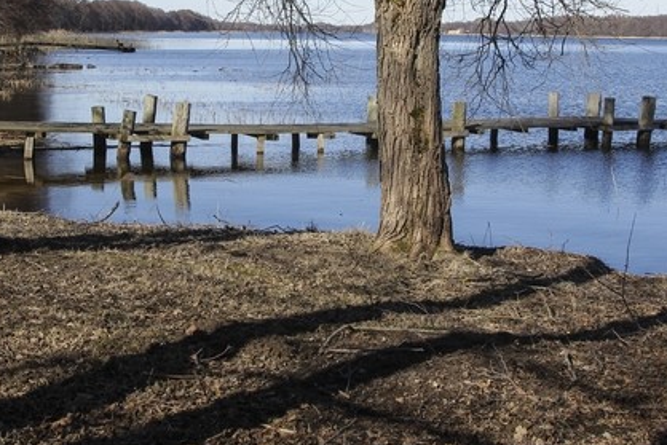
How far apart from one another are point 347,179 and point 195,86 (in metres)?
29.8

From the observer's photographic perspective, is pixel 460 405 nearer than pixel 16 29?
Yes

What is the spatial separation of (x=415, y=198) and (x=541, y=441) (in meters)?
3.85

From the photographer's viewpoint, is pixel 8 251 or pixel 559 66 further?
pixel 559 66

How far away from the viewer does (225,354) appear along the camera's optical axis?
229 inches

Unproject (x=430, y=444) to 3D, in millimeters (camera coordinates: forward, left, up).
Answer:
(4805, -409, -941)

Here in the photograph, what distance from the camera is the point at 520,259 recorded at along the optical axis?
8.98 metres

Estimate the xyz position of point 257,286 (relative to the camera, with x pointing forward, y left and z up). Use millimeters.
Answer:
(7259, 494, -414)

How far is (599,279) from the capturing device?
27.4 ft

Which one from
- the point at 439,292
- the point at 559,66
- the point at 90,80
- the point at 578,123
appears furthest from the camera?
the point at 559,66

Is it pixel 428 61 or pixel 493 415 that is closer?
pixel 493 415

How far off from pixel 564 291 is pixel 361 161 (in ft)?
60.8

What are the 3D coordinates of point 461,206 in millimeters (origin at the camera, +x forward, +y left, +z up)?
(19772, -2266, 286)

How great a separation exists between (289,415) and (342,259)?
3.34 metres

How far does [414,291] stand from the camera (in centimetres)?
745

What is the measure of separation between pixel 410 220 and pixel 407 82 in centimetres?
106

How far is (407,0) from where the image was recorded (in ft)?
27.4

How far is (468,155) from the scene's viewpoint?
1121 inches

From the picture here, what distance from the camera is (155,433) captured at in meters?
4.80

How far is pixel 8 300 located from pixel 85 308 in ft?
1.62

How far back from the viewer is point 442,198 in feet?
28.4

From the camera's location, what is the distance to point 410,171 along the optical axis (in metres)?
8.56

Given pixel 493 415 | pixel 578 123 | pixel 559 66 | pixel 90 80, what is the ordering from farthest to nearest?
pixel 559 66 > pixel 90 80 > pixel 578 123 > pixel 493 415
